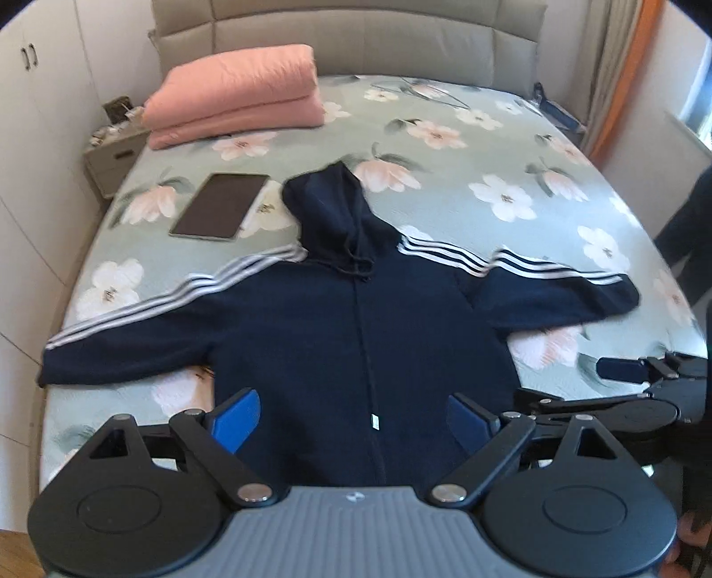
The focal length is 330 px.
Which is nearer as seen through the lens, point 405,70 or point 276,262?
point 276,262

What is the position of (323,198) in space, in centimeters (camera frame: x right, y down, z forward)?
(-5.2, -22.2, 63.0)

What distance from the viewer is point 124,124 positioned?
48.34 inches

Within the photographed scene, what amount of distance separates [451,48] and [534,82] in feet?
1.774

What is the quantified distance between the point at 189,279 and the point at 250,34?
1222 millimetres

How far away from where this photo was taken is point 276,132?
0.929 m

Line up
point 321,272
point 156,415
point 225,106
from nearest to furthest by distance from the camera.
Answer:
point 156,415
point 321,272
point 225,106

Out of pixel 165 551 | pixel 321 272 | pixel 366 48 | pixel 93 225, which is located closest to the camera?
pixel 165 551

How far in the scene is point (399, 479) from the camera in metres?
0.410

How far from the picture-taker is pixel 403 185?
786 millimetres

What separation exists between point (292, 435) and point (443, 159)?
2.718 feet

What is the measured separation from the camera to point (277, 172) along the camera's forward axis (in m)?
0.801

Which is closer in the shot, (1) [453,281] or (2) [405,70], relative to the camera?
(1) [453,281]

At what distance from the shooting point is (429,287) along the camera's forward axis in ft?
1.963

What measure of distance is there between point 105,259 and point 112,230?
110mm

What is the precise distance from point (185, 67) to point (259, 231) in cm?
91.2

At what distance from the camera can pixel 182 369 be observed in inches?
19.57

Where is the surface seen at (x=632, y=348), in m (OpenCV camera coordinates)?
(0.631, 0.083, 0.548)

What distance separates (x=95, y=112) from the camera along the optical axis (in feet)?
3.887

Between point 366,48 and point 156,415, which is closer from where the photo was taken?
point 156,415

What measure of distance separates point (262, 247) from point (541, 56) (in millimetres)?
1981

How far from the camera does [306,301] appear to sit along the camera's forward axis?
22.50 inches

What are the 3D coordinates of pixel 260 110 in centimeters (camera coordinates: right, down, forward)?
(-28.2, -62.9, 88.3)
